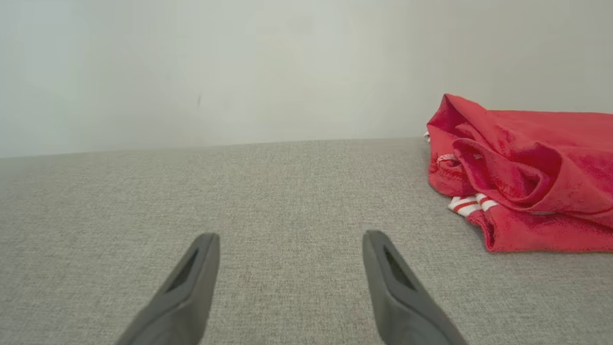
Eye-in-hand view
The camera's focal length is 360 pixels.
Point <391, 200> appears at a camera distance of 25cm.
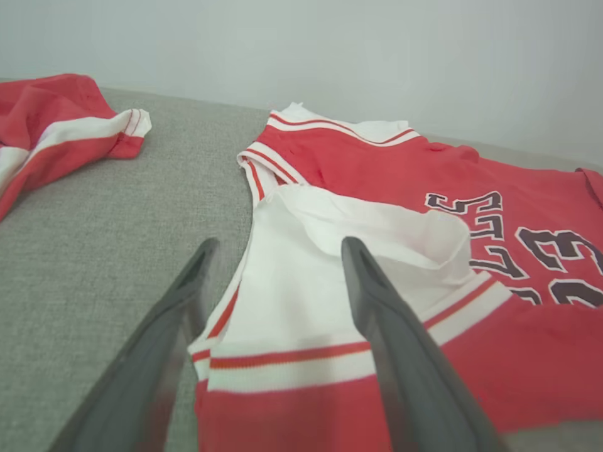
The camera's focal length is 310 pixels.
Point <342, 27> appears at a camera distance of 44cm.
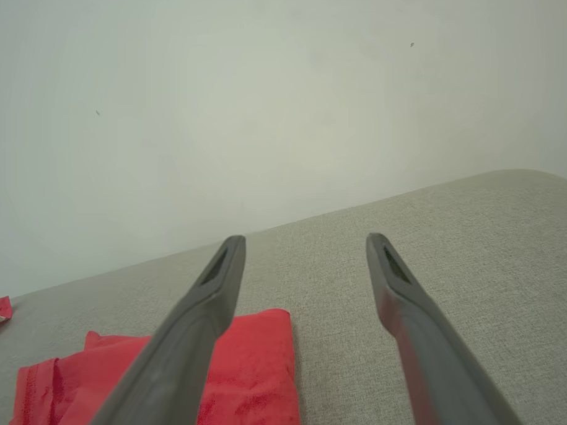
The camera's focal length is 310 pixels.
Point <254, 51> appears at a camera distance of 52cm.
